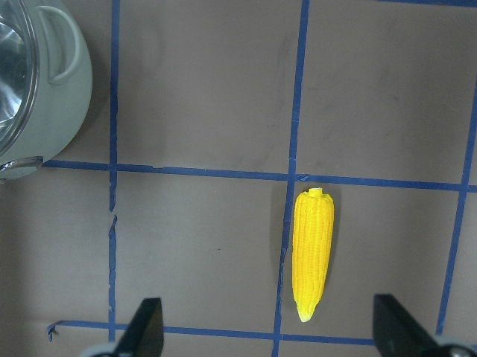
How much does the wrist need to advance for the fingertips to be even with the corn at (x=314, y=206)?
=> 10.8 in
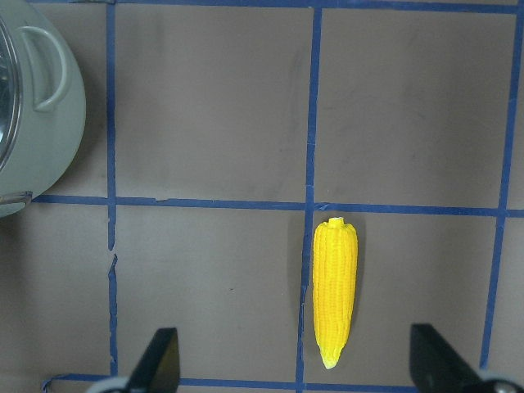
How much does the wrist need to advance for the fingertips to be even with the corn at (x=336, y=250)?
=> 10.4 in
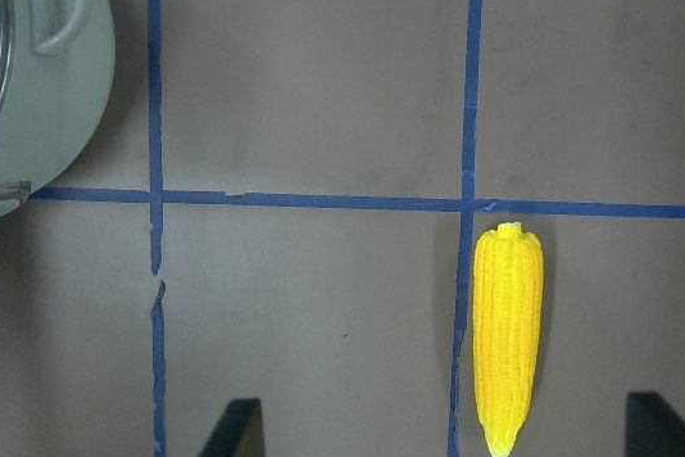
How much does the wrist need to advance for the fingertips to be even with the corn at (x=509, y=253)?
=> 10.4 in
